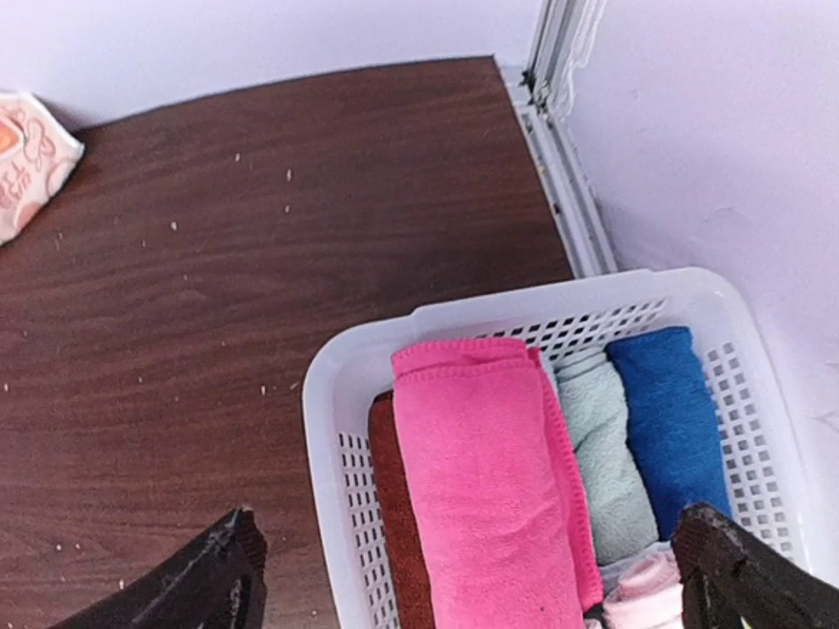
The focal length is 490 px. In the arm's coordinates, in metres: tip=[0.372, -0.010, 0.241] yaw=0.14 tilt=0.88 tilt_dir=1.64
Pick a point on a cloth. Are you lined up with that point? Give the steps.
Cloth: pixel (401, 532)
Going straight down, the gripper lands at: (449, 524)
Gap right in the picture ≈ -0.023 m
Gap up in the picture ≈ -0.007 m
Picture right, in the arm's axes = (cos(yaw), sin(yaw)) = (cos(0.14), sin(0.14)) = (0.990, 0.140)
Picture up, in the arm's axes = (-sin(yaw), cos(yaw)) = (-0.140, 0.990)
Move = gap right × picture right + gap up × picture up = -0.023 × (0.990, 0.140) + (-0.007) × (-0.140, 0.990) = (-0.022, -0.010) m
Goal = tip + move = (0.372, -0.010) + (-0.022, -0.010) = (0.350, -0.020) m
Length of the move = √((-0.022)² + (-0.010)²) = 0.024 m
Lined up (within 0.02 m)? 0.024 ≥ 0.02, so no
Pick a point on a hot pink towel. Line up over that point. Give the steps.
Hot pink towel: pixel (496, 492)
Going straight down, the gripper lands at: (449, 524)
Gap right in the picture ≈ 0.020 m
Gap up in the picture ≈ 0.014 m
Picture right, in the arm's axes = (cos(yaw), sin(yaw)) = (cos(0.14), sin(0.14)) = (0.990, 0.140)
Picture up, in the arm's axes = (-sin(yaw), cos(yaw)) = (-0.140, 0.990)
Move = gap right × picture right + gap up × picture up = 0.020 × (0.990, 0.140) + 0.014 × (-0.140, 0.990) = (0.018, 0.017) m
Goal = tip + move = (0.372, -0.010) + (0.018, 0.017) = (0.390, 0.007) m
Length of the move = √(0.018² + 0.017²) = 0.025 m
Lined up to begin with (within 0.02 m)? 0.025 ≥ 0.02, so no
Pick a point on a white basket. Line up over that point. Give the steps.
White basket: pixel (566, 317)
Going straight down, the gripper lands at: (449, 524)
Gap right in the picture ≈ 0.067 m
Gap up in the picture ≈ 0.109 m
Picture right, in the arm's axes = (cos(yaw), sin(yaw)) = (cos(0.14), sin(0.14)) = (0.990, 0.140)
Picture up, in the arm's axes = (-sin(yaw), cos(yaw)) = (-0.140, 0.990)
Move = gap right × picture right + gap up × picture up = 0.067 × (0.990, 0.140) + 0.109 × (-0.140, 0.990) = (0.051, 0.117) m
Goal = tip + move = (0.372, -0.010) + (0.051, 0.117) = (0.423, 0.107) m
Length of the move = √(0.051² + 0.117²) = 0.128 m
Lined up to begin with (within 0.02 m)? 0.128 ≥ 0.02, so no
